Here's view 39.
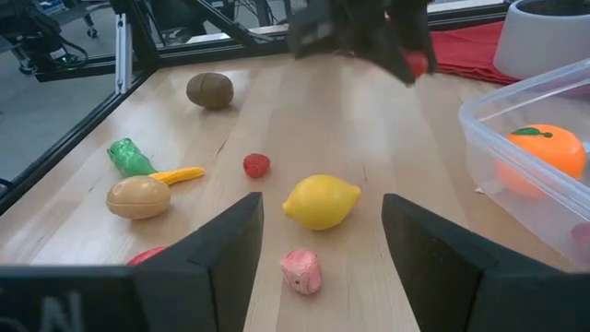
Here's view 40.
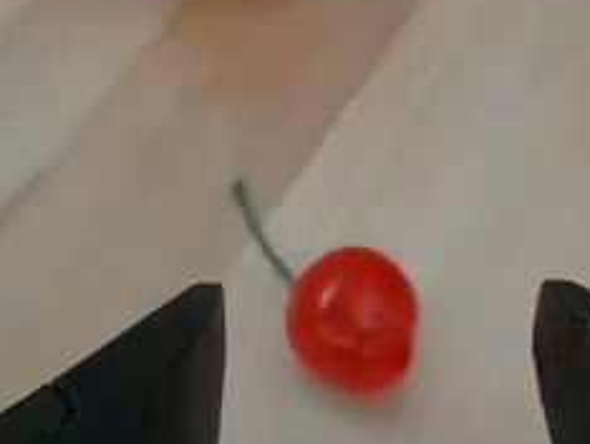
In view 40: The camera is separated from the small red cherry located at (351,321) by 0.137 m.
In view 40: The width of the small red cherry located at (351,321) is 0.022 m.
